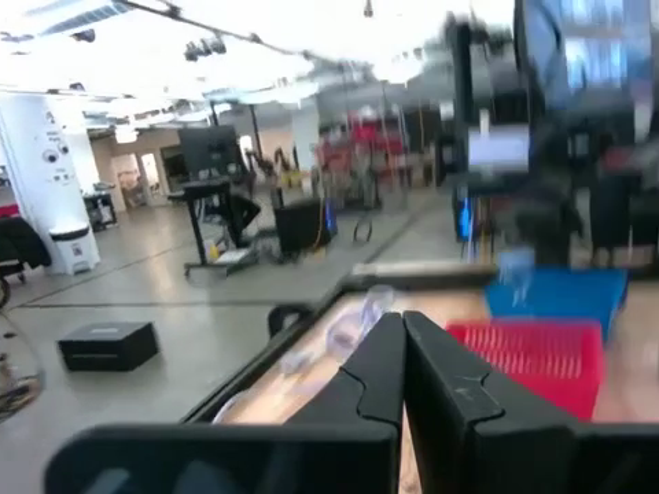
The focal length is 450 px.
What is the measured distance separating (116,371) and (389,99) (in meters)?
3.952

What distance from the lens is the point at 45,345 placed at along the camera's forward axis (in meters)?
3.342

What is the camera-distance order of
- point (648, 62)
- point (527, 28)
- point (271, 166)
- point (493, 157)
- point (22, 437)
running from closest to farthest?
point (493, 157)
point (527, 28)
point (648, 62)
point (22, 437)
point (271, 166)

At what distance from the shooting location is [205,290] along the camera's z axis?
158.73 inches

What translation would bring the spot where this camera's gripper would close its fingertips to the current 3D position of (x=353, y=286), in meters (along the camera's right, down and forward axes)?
(0.027, 0.052, 0.709)

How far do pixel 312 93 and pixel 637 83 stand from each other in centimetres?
435.3

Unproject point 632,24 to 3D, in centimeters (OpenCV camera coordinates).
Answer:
(82.9, -61.2, 115.3)

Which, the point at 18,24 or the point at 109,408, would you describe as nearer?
the point at 109,408

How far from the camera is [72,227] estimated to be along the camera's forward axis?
5.165 metres

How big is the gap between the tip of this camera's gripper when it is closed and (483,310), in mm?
575

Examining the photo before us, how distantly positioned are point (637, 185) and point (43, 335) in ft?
13.038

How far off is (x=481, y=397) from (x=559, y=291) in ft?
1.896

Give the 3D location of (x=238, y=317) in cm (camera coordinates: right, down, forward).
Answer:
(-64.9, 51.0, 325.3)

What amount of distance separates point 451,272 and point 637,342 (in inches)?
13.59

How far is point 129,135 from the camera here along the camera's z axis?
218.93 inches

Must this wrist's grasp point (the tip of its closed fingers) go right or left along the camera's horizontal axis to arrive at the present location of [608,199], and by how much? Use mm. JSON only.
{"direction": "right", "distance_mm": 579}

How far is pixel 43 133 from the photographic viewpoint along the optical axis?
16.333 feet

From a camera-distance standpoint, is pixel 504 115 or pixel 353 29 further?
pixel 353 29

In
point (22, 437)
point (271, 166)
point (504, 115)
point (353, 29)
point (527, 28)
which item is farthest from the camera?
point (271, 166)

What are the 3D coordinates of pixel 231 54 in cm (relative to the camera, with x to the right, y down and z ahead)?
(-111.3, -220.8, 518.7)

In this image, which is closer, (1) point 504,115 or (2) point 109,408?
(1) point 504,115

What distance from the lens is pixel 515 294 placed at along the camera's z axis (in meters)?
0.545

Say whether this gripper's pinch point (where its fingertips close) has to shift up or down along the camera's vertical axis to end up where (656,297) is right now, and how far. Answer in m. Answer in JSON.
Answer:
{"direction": "down", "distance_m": 0.049}

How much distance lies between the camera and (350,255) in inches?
171.58

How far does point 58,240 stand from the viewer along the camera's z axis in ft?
16.640

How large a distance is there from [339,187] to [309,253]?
115.4 cm

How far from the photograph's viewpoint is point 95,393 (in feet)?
8.172
